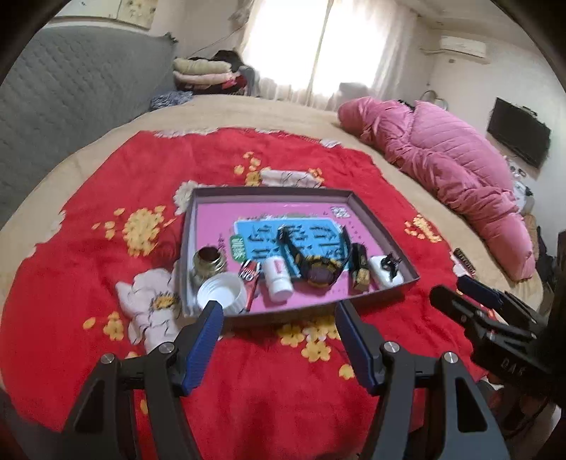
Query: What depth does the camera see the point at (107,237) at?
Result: around 23.4 cm
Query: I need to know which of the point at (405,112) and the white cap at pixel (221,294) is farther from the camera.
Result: the point at (405,112)
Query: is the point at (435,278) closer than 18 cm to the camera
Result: no
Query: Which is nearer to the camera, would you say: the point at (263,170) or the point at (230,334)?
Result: the point at (230,334)
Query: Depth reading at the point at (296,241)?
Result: around 31.3 cm
